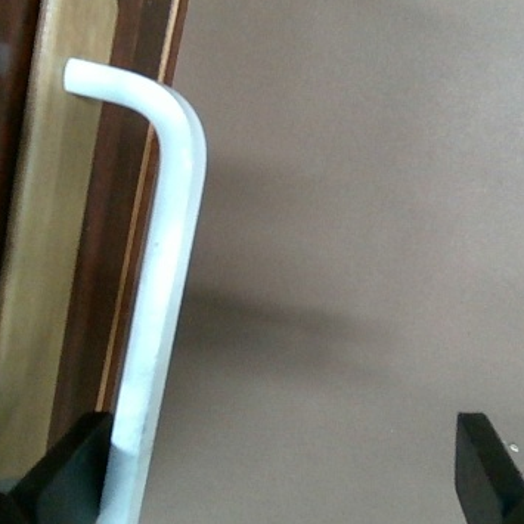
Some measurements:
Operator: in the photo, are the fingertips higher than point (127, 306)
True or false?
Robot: false
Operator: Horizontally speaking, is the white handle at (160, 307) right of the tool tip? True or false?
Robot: false
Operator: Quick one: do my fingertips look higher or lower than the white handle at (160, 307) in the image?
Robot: lower
